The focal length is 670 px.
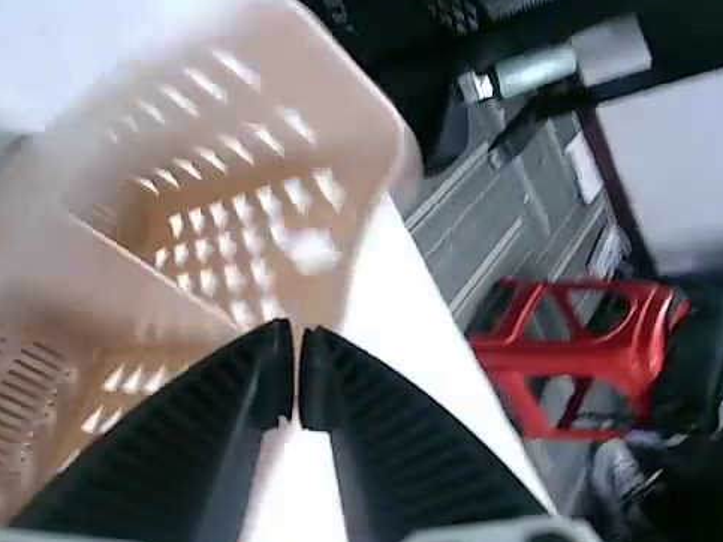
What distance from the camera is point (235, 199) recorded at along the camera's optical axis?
0.245 metres

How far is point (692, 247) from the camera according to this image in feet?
7.854

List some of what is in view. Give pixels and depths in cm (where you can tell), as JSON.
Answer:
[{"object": "red stool", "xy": [572, 343], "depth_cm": 164.0}, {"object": "basket", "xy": [229, 192]}]

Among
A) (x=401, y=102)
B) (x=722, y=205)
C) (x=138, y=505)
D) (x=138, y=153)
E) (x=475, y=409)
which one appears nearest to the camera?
(x=138, y=505)

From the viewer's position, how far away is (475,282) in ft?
5.979

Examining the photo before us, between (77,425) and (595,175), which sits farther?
(595,175)

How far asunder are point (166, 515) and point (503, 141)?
1951 mm

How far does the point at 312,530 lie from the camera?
362mm

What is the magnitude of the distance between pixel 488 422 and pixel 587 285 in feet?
4.742

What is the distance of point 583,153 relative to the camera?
7.709 ft

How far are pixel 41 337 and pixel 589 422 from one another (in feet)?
5.807

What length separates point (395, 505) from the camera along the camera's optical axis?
0.090 metres

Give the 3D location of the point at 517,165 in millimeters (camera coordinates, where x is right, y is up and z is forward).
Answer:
(469, 319, 2039)

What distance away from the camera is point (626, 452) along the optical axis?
2193 millimetres

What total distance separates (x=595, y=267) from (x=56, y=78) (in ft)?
7.359

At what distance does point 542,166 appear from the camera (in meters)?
2.146

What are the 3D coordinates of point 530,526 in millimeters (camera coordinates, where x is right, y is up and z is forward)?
(20, -31, 82)

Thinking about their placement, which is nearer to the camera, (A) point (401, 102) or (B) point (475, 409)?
(B) point (475, 409)
